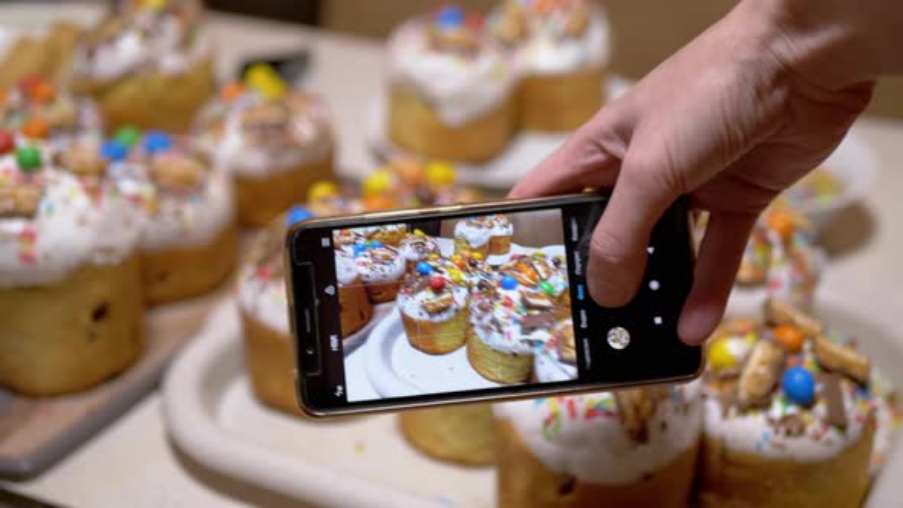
Seen from the camera, the point at (193, 270) lies further off than the point at (766, 352) by about 18.1 cm.
The 3D distance between the point at (193, 270) and the smartphone near (476, 305) comes to 30.3 cm.
The distance between the lens and the smartphone near (476, 305) is 57.9 cm.
